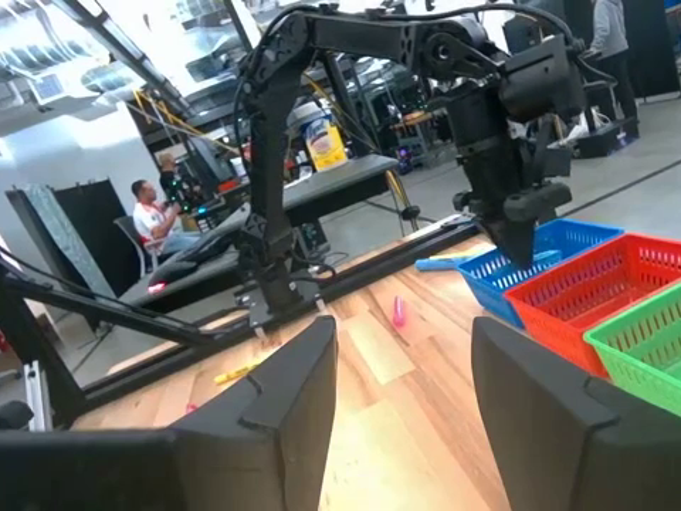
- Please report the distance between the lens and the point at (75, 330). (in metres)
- 5.838 metres
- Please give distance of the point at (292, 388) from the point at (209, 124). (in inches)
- 196.5 inches
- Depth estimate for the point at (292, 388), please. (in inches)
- 2.7 inches
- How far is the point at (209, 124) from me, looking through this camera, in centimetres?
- 469.8 centimetres
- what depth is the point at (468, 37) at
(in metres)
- 0.441 metres
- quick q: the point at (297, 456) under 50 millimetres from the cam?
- no
